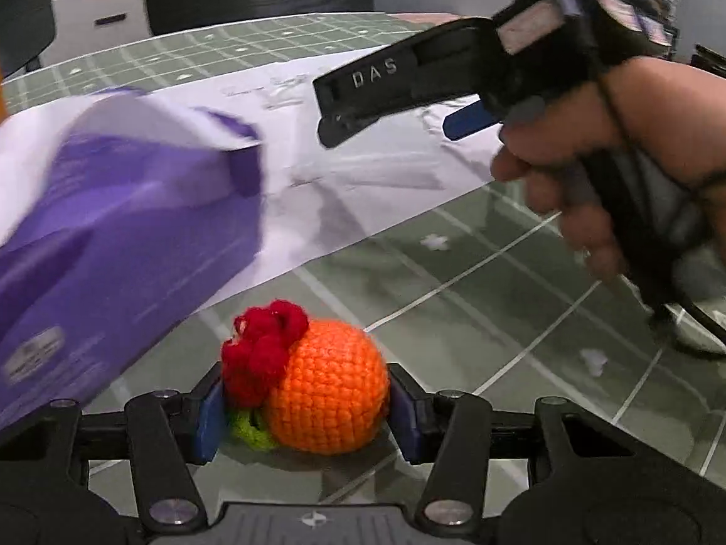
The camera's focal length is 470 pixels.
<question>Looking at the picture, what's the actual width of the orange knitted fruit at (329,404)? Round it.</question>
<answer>It's about 3 centimeters across.</answer>
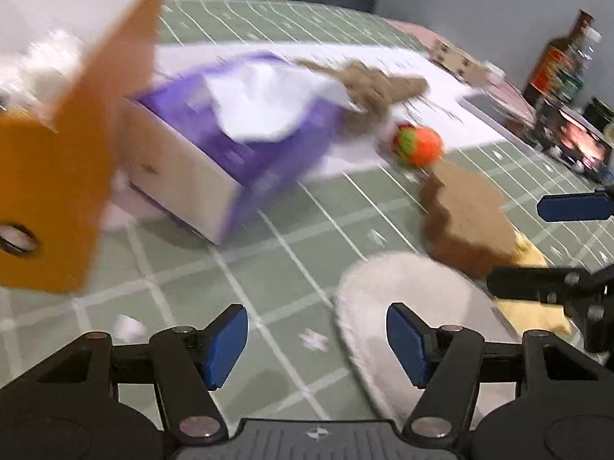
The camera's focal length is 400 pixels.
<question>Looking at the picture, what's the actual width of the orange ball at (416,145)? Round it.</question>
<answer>It's about 5 centimeters across.</answer>
